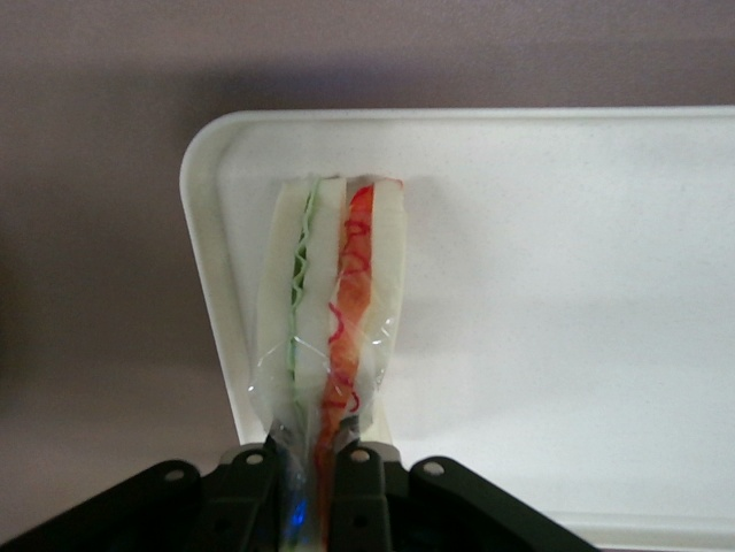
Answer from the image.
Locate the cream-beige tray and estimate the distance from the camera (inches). column 551, row 289, 8.3 in
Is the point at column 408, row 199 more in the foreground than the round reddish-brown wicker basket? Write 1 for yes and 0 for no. I don't see any round reddish-brown wicker basket in this image.
